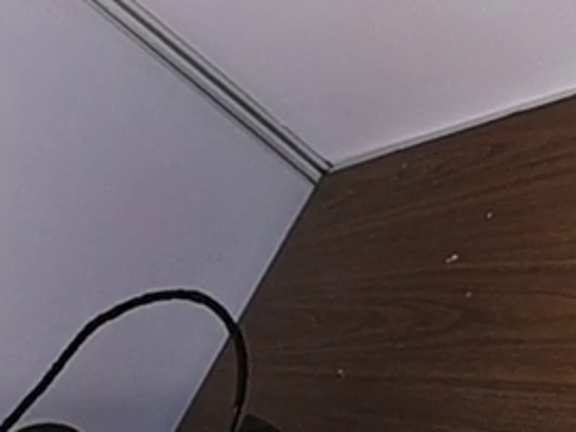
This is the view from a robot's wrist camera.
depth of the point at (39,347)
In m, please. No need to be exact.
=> 0.83 m.
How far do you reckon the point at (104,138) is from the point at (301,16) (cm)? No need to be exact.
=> 30 cm.
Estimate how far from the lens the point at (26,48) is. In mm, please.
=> 874 mm.
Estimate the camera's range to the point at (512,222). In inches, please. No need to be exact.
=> 23 in.
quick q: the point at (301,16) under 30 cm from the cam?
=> No.
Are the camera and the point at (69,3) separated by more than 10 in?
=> Yes.
